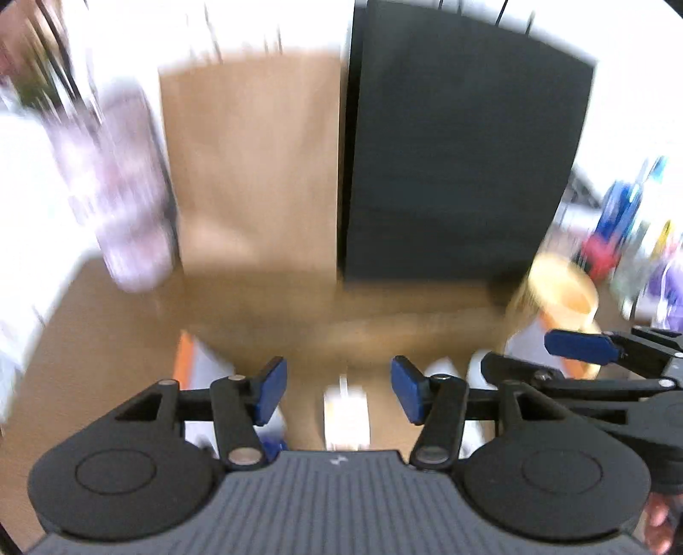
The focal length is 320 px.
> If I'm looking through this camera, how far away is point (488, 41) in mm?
Approximately 199 mm
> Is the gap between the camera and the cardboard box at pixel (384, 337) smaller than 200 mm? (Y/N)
N
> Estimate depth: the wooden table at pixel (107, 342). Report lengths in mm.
Approximately 303 mm
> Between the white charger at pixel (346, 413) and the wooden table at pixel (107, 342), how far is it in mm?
Approximately 295 mm
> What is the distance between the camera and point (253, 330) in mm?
Approximately 333 mm
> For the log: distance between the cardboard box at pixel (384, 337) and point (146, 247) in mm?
Approximately 312 mm
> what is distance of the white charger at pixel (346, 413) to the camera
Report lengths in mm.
Approximately 230 mm
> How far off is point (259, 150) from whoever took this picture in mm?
Approximately 309 mm
